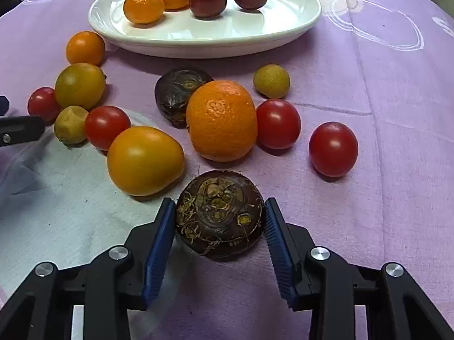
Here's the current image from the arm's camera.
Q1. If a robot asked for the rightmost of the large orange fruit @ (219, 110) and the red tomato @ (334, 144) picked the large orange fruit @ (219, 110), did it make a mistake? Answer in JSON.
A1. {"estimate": "yes"}

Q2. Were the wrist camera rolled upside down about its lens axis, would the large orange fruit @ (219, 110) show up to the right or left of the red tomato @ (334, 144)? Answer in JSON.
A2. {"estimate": "right"}

